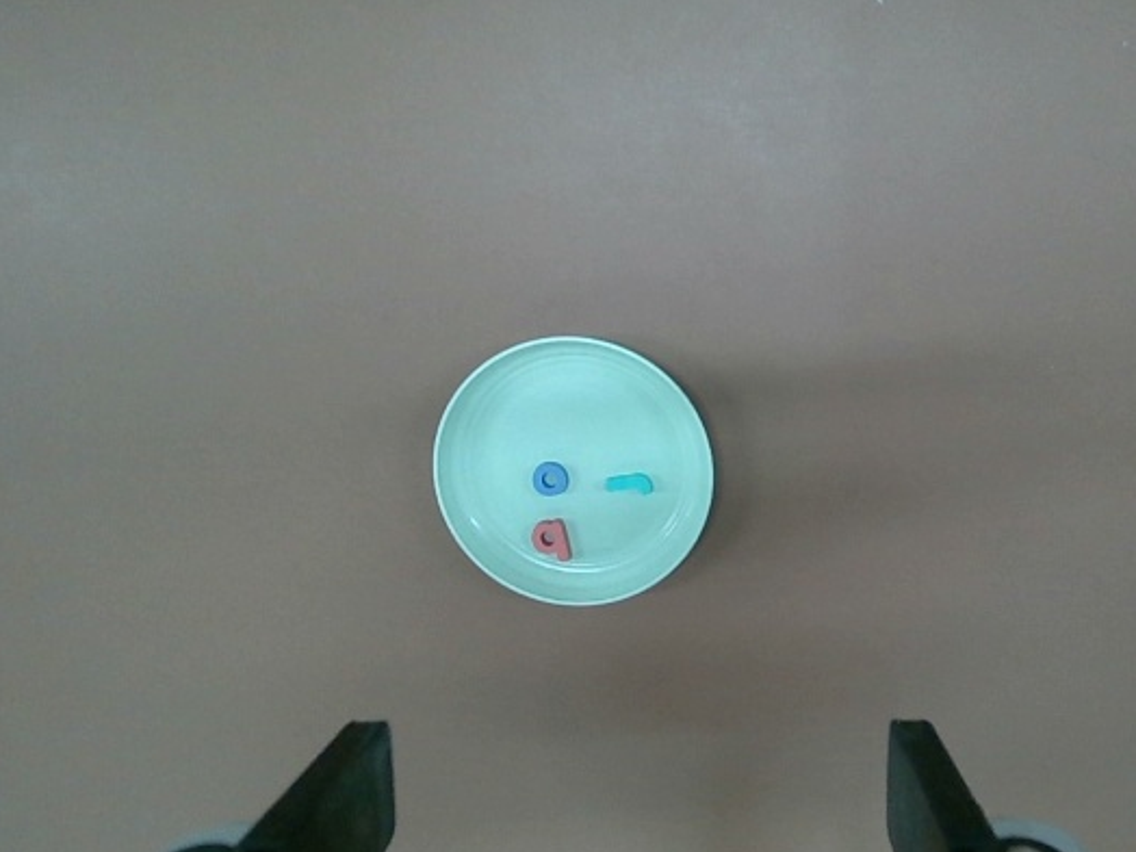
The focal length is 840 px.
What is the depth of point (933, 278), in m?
0.577
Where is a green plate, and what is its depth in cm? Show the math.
Pixel: (571, 449)
Edges: (434, 471), (712, 471)
Span in the image = 712 - 434 = 278 px
Real span ~ 19.8 cm
Depth = focal length * real span / span in the image = 840 * 19.8 / 278 = 59.8 cm
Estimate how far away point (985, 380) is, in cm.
59.2
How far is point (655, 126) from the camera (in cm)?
56.0
